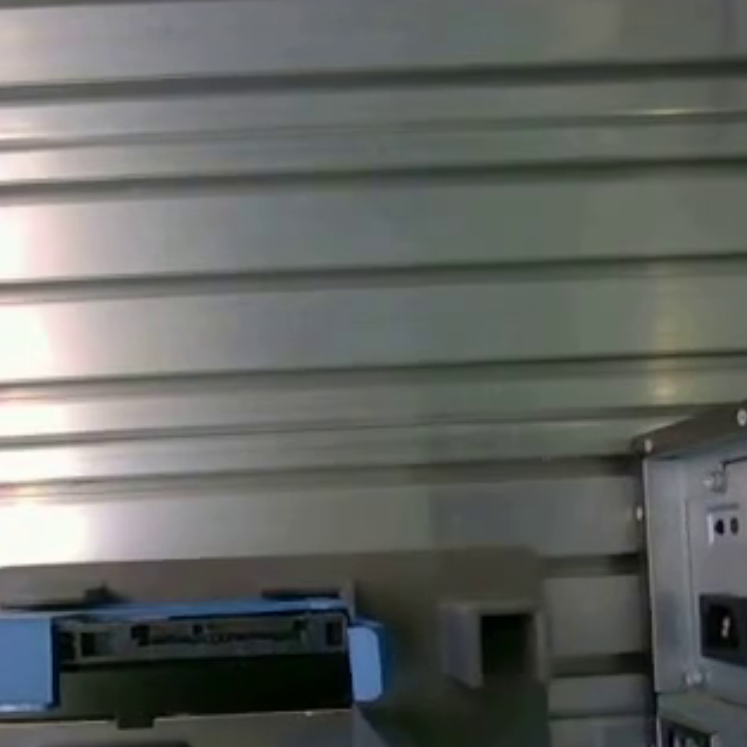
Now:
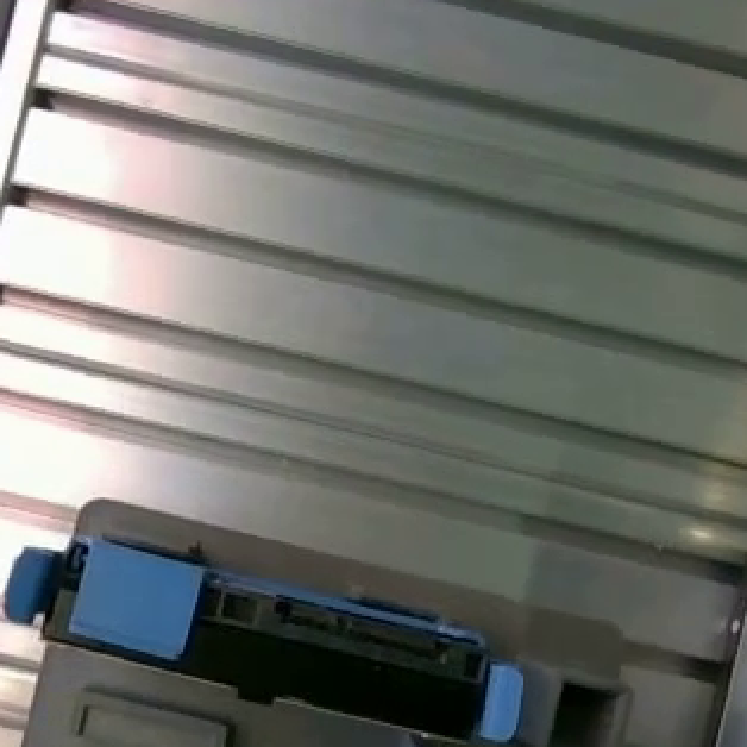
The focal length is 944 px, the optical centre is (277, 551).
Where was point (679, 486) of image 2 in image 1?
[548, 396]
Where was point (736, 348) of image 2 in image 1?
[565, 249]
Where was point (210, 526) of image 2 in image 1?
[111, 564]
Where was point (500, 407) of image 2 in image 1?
[356, 370]
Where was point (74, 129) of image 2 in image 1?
out of view
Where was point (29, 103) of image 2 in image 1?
out of view
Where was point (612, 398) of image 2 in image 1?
[460, 330]
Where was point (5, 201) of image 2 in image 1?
out of view
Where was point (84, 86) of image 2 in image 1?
out of view
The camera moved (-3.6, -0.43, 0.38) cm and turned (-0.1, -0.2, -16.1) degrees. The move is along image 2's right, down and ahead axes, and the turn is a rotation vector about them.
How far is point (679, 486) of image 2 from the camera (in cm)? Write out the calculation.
In image 1: (548, 396)
Lens distortion: small
Without the rotation = (548, 396) rotated by (0.1, 0.2, 16.1) degrees = (584, 476)
Shift in x = 584 - 679 = -95 px
Pixels from centre = 584 - 277 = 307 px
Depth = (focal length · move right - pixels from centre · move ahead) / shift = (944 · (-3.6) - 307 · 0.38) / (-95) = (-3398.4 - 116.66) / (-95) = -3515.06 / (-95) = 37.0 cm
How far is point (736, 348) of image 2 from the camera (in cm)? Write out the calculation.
In image 1: (565, 249)
Lens distortion: small
Without the rotation = (565, 249) rotated by (0.1, 0.2, 16.1) degrees = (642, 339)
Shift in x = 642 - 736 = -94 px
Pixels from centre = 642 - 277 = 365 px
Depth = (focal length · move right - pixels from centre · move ahead) / shift = (944 · (-3.6) - 365 · 0.38) / (-94) = (-3398.4 - 138.7) / (-94) = -3537.1 / (-94) = 37.6 cm
